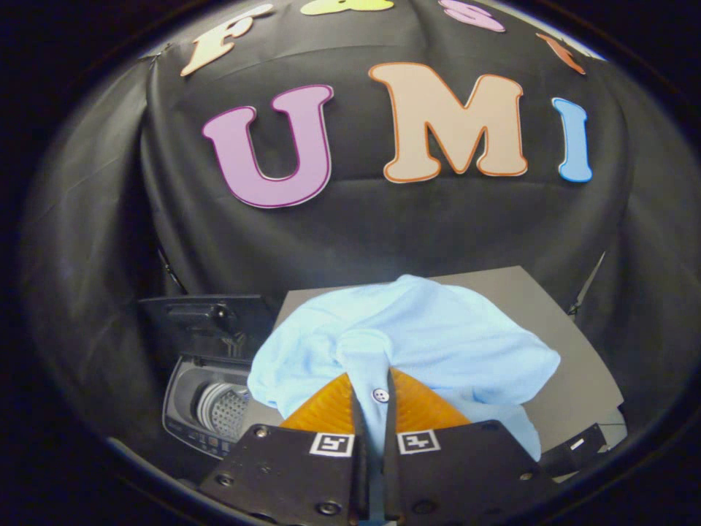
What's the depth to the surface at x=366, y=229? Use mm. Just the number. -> 486
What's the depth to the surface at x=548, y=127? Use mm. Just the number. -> 282
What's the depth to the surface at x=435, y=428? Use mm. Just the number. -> 66
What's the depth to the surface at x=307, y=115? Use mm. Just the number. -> 342
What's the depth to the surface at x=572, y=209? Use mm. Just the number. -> 384
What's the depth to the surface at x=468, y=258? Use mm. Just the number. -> 502
